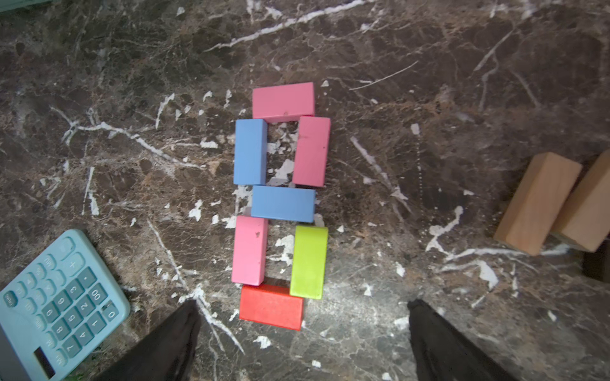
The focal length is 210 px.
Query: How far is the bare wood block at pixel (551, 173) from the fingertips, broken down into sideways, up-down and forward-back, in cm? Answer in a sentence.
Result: The move is 19.4 cm to the right, 2.4 cm up and 9.5 cm forward.
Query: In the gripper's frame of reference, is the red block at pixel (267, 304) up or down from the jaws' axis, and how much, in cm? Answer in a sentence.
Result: The gripper's vertical error to the red block at pixel (267, 304), expressed in its own frame, is 9.3 cm down.
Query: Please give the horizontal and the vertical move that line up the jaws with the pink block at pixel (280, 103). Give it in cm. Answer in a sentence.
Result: Move 2.3 cm to the left and 6.6 cm up to align with the pink block at pixel (280, 103).
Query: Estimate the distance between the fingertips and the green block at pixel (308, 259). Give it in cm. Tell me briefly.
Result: 10.1 cm, roughly.
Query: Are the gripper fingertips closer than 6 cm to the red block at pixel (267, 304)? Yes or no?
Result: no
